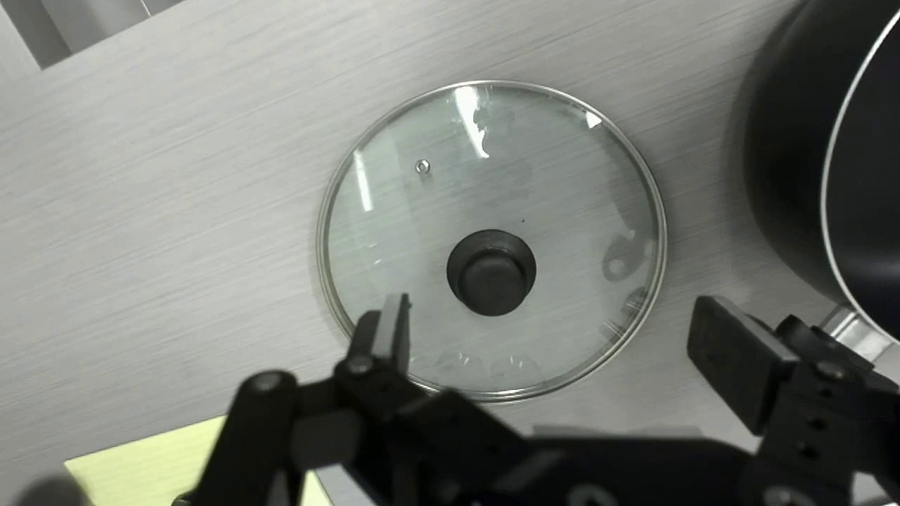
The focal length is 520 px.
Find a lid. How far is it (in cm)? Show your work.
Location: (492, 215)
Edges: (357, 142), (631, 334)
Apparent span = sqrt((631 - 357)**2 + (334 - 142)**2) = 335 px
Physical span ~ 25.0 cm
Depth = focal length * physical span / apparent span = 520 * 25.0 / 335 = 38.8 cm
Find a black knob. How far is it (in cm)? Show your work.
Location: (492, 266)
Edges: (456, 246), (525, 295)
Apparent span = sqrt((525 - 456)**2 + (295 - 246)**2) = 85 px
Physical span ~ 5.5 cm
Depth = focal length * physical span / apparent span = 520 * 5.5 / 85 = 33.6 cm
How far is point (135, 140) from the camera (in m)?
0.365
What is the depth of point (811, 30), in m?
0.276
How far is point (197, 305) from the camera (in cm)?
41.1
